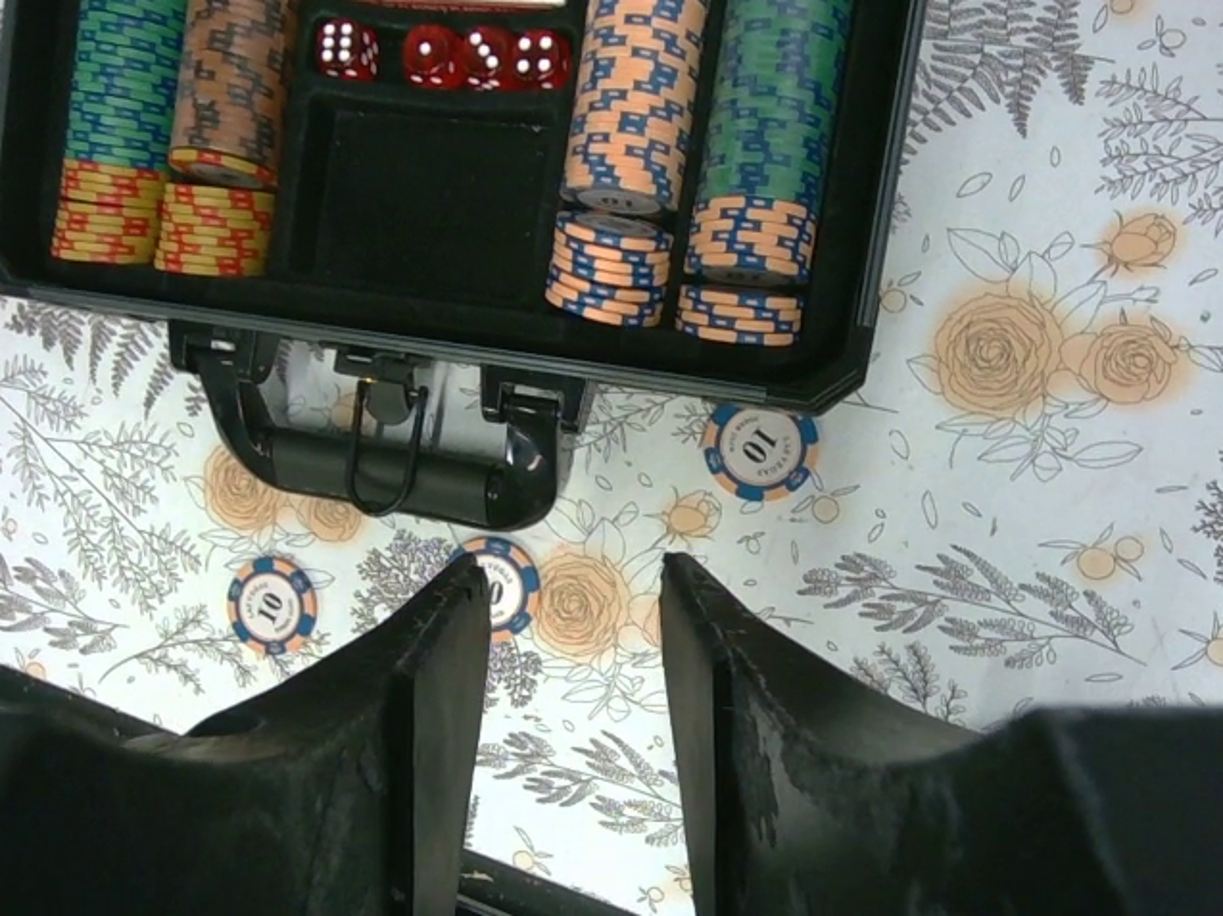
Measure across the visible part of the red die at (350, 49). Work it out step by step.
True size ≈ 2.2 cm
Edges: (317, 49), (379, 49)
Size in the image = 379 − 317 = 62 px
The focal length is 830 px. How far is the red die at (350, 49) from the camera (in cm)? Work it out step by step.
Depth = focal length × true size ÷ size in the image = 830 × 2.2 ÷ 62 = 29.5 cm
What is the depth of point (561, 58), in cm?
28.5
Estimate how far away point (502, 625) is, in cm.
31.9
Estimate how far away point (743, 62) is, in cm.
25.2
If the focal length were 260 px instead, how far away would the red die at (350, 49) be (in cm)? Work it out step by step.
Depth = focal length × true size ÷ size in the image = 260 × 2.2 ÷ 62 = 9.2 cm
